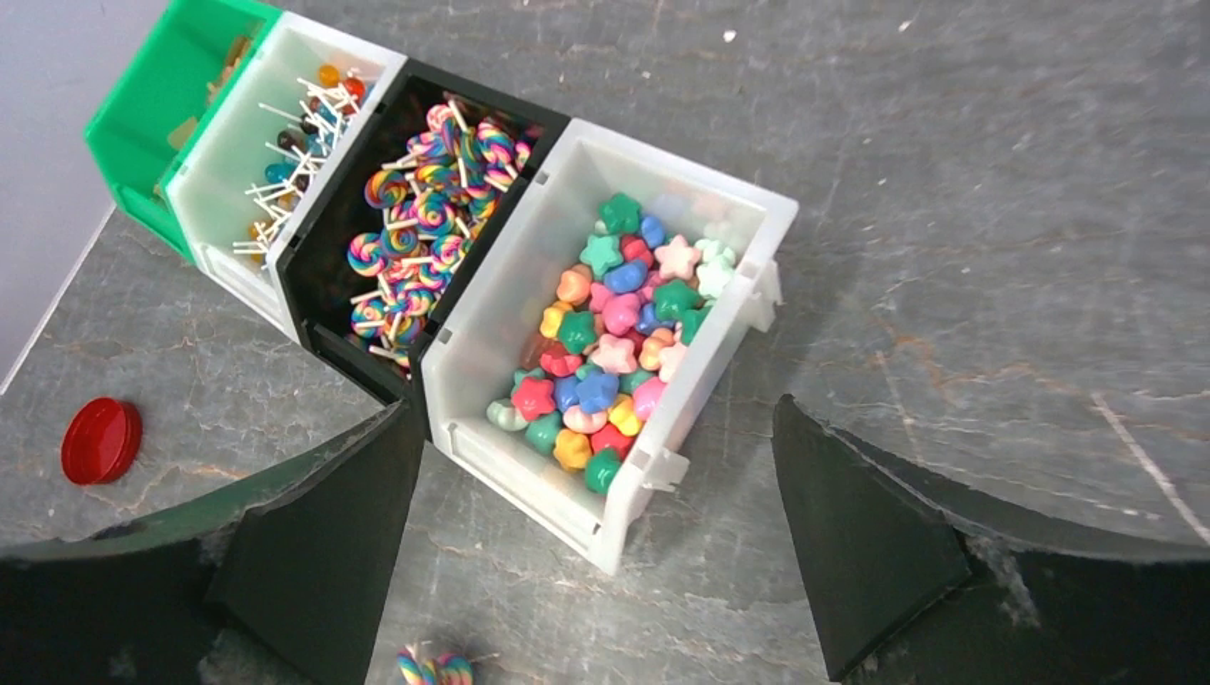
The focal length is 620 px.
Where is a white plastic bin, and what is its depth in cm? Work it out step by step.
Location: (708, 206)
Edges: (504, 495), (705, 169)
Apparent size = √((705 - 504)² + (495 - 169)²) = 383 px
Physical size ≈ 18.5 cm
Distance from the camera = focal length × physical size / apparent size = 620 × 18.5 / 383 = 29.9 cm
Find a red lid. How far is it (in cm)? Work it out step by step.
Location: (103, 435)
Edges: (101, 398), (101, 483)
Apparent size = 483 - 398 = 85 px
Physical size ≈ 6.3 cm
Distance from the camera = focal length × physical size / apparent size = 620 × 6.3 / 85 = 46.0 cm
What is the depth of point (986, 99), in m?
0.317
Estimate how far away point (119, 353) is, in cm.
48.4
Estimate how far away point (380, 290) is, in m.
0.379
